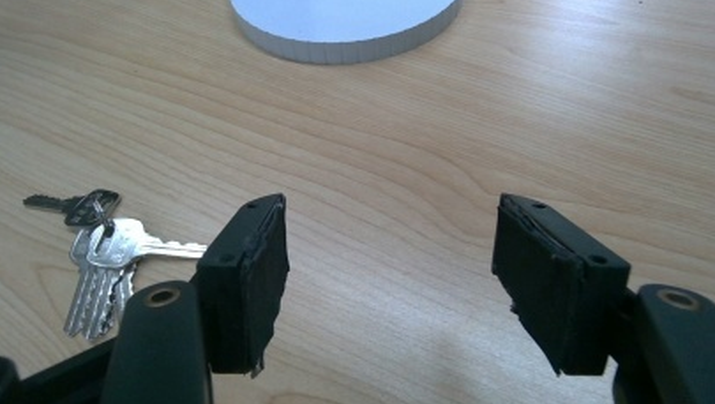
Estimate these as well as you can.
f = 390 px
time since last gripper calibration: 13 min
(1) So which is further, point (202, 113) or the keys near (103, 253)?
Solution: point (202, 113)
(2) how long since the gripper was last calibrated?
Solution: 13 minutes
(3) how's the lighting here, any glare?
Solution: It's fairly evenly lit, with some soft glare toward the upper right.
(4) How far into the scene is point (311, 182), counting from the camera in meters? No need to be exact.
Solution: 0.19
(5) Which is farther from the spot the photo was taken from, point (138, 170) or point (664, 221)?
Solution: point (138, 170)
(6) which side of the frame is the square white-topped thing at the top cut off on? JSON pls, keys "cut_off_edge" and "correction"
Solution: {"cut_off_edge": "top", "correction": "it has a rounded edge, not square"}
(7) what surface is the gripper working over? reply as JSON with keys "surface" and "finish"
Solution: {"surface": "tabletop", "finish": "light wood grain"}
